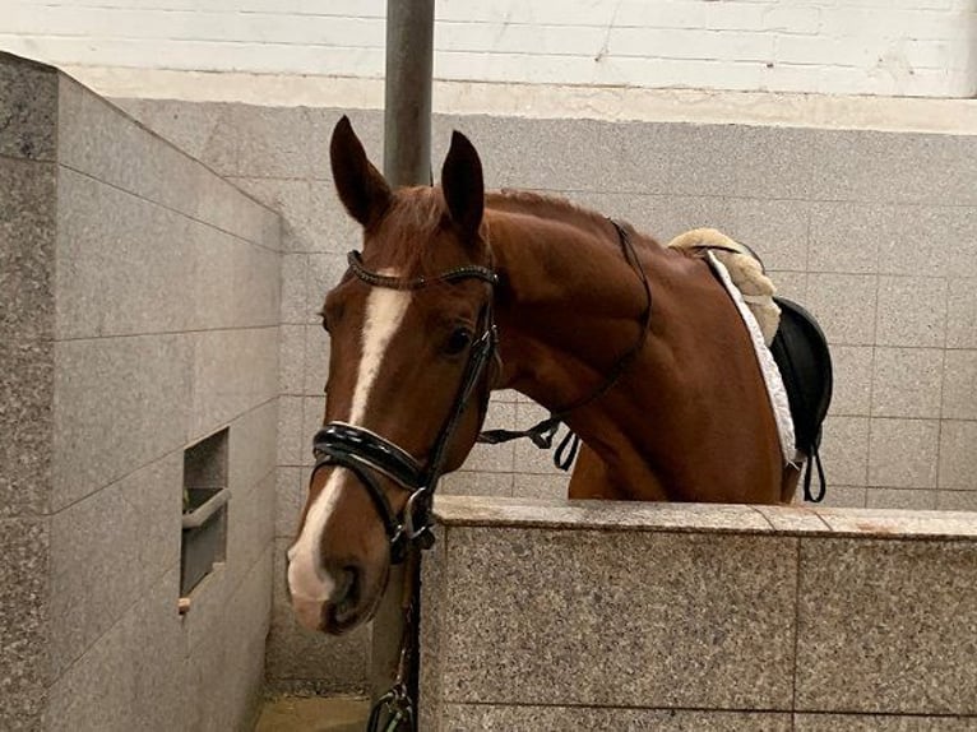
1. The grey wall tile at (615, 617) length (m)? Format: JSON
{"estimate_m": 0.60}
